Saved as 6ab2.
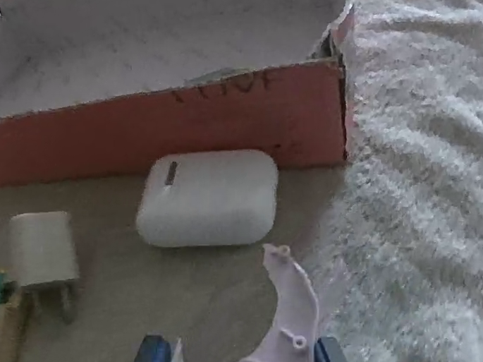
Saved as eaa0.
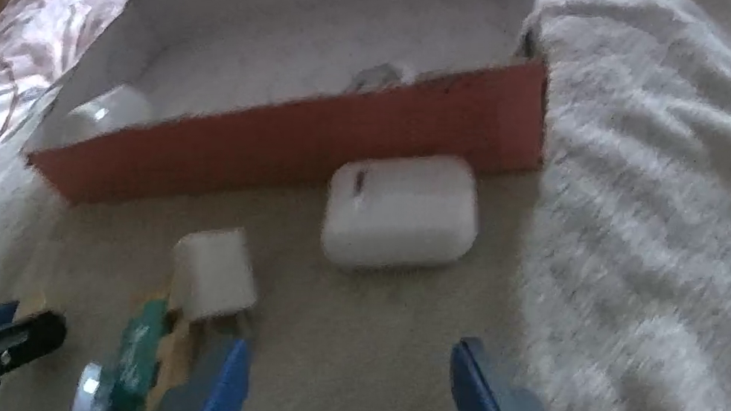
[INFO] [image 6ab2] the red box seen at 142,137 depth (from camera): 0.182 m
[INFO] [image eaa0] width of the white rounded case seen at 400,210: 0.055 m
